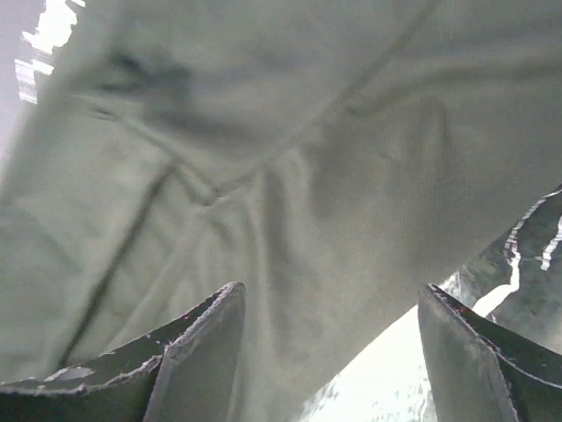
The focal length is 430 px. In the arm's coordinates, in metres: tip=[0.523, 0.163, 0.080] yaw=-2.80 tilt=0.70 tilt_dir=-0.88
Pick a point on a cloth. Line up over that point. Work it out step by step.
Cloth: pixel (317, 138)
Spot straight below the gripper: (370, 247)
Gap right in the picture ≈ -0.026 m
Gap up in the picture ≈ 0.053 m
Picture right, in the arm's axes = (cos(yaw), sin(yaw)) = (cos(-2.80), sin(-2.80)) = (-0.942, -0.335)
Picture up, in the arm's axes = (-sin(yaw), cos(yaw)) = (0.335, -0.942)
Move = gap right × picture right + gap up × picture up = -0.026 × (-0.942, -0.335) + 0.053 × (0.335, -0.942) = (0.042, -0.041) m
Target = tip + move = (0.523, 0.163) + (0.042, -0.041) = (0.565, 0.122) m
Length of the move = √(0.042² + (-0.041)²) = 0.059 m
Lined up already (within 0.02 m)? 0.059 ≥ 0.02, so no
